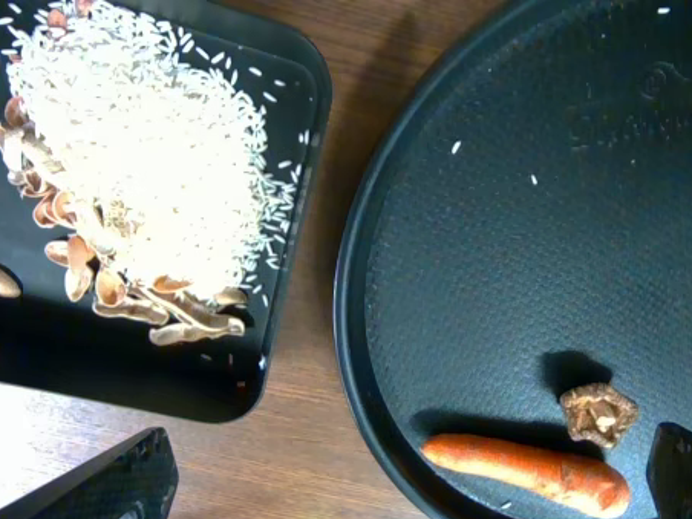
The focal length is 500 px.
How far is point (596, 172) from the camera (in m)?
0.265
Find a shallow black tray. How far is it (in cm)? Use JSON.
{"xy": [32, 342], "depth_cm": 26.4}
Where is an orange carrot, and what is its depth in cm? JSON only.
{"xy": [565, 476], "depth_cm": 29.2}
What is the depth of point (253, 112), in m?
0.241
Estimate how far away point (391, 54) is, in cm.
24.2
